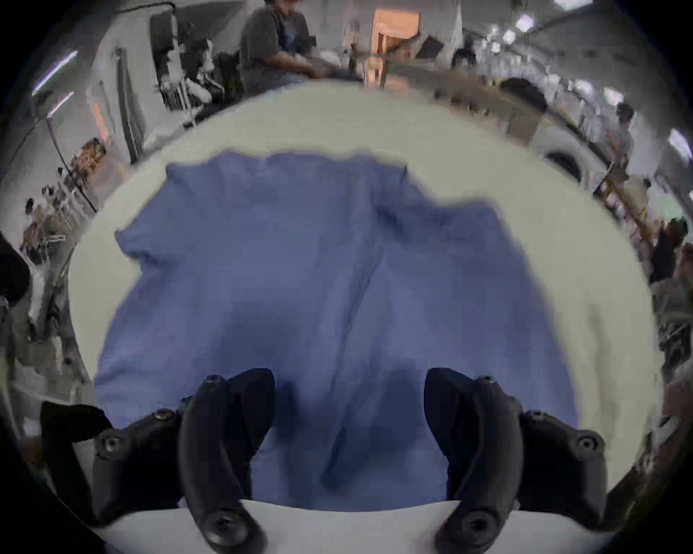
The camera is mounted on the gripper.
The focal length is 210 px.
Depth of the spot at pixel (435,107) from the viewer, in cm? approx. 24.7 cm
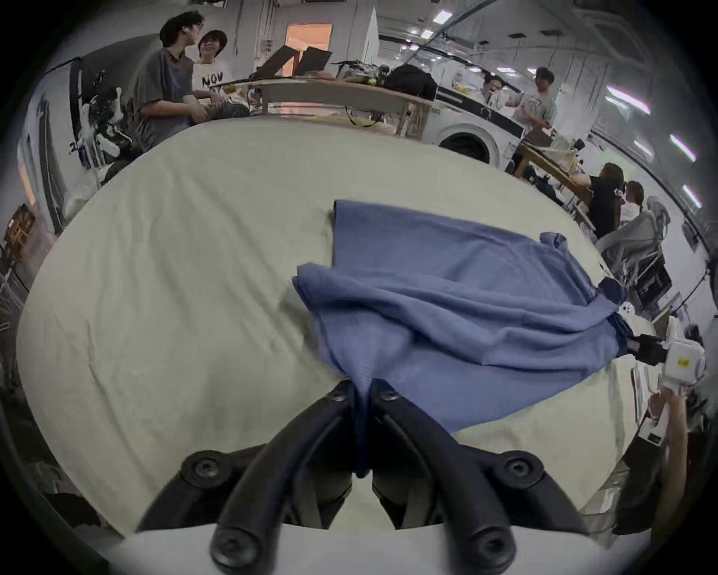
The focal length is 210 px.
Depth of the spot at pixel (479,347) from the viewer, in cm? approx. 16.3 cm
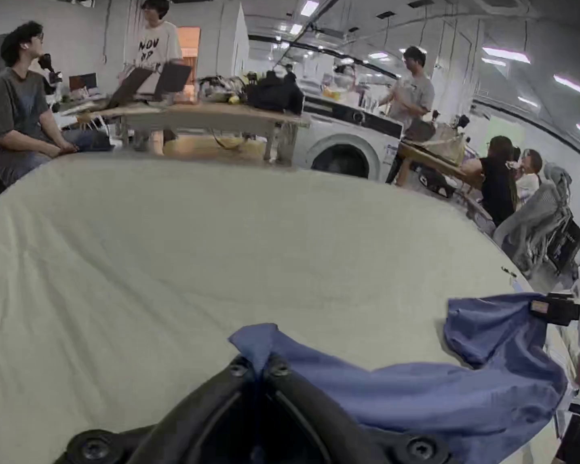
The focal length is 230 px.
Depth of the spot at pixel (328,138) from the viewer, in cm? approx. 111.7 cm
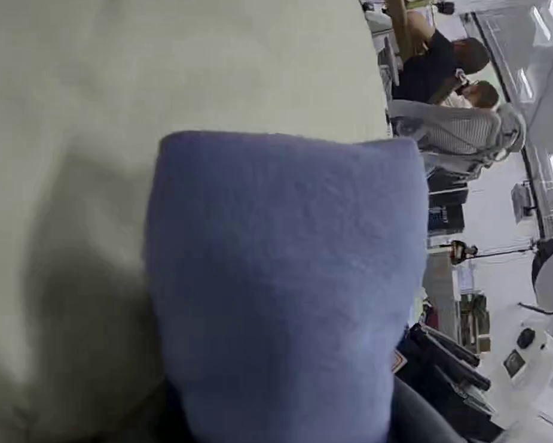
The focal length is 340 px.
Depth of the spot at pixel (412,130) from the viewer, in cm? approx. 141.1 cm
